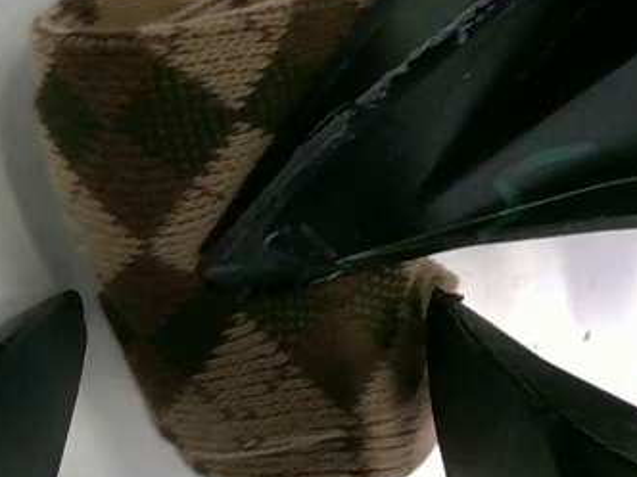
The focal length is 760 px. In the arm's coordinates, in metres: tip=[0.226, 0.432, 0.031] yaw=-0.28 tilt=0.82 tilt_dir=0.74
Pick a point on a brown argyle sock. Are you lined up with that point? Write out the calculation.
Brown argyle sock: pixel (286, 395)
Going straight down, the gripper lands at: (251, 312)
Offset right in the picture ≈ -0.005 m (measured in the arm's xy plane; from this camera angle, the point appears right of the landing spot)
Offset up in the picture ≈ -0.007 m
Picture right, in the arm's axes = (cos(yaw), sin(yaw)) = (cos(-0.28), sin(-0.28)) = (0.961, -0.276)
Picture up, in the arm's axes = (-sin(yaw), cos(yaw)) = (0.276, 0.961)
Move = offset right * picture right + offset up * picture up = -0.005 * (0.961, -0.276) + (-0.007) * (0.276, 0.961) = (-0.007, -0.005) m
New position = tip + move = (0.226, 0.432) + (-0.007, -0.005) = (0.219, 0.427) m
Distance to move = sqrt((-0.007)^2 + (-0.005)^2) = 0.009 m
Lined up (within 0.02 m)? 0.009 < 0.02, so yes
